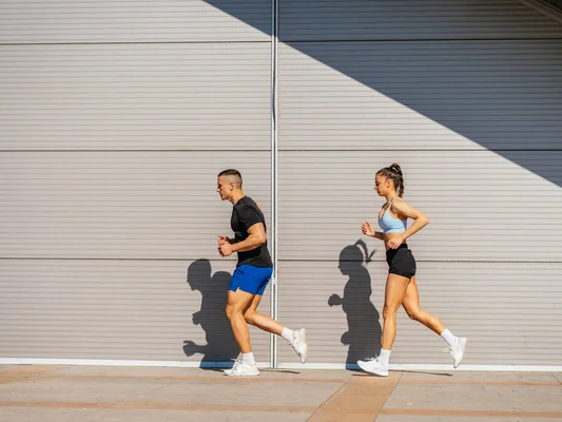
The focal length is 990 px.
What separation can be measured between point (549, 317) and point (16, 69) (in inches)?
225

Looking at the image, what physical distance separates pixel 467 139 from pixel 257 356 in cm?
286

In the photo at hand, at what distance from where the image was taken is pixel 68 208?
9707 mm

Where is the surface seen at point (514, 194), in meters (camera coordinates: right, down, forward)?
(2.19, -0.15, 9.29)

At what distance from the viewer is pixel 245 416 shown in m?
6.53

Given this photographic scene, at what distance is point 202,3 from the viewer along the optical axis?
9.75 meters

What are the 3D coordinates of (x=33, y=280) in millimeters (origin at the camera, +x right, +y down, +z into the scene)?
(-2427, 677, 9733)

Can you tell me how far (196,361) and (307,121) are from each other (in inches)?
99.6

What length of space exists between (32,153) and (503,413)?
17.6 feet

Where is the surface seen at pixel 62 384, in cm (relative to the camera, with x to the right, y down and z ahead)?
(-180, 143, 820)

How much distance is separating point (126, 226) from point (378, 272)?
247 cm

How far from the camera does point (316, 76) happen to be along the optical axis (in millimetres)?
9544

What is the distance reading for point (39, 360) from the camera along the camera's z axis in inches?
382

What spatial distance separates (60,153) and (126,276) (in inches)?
54.1

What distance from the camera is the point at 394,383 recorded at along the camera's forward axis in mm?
8320

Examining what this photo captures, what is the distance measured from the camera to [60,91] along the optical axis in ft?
32.1

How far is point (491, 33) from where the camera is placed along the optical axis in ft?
30.9

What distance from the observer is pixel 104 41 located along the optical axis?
9.81m
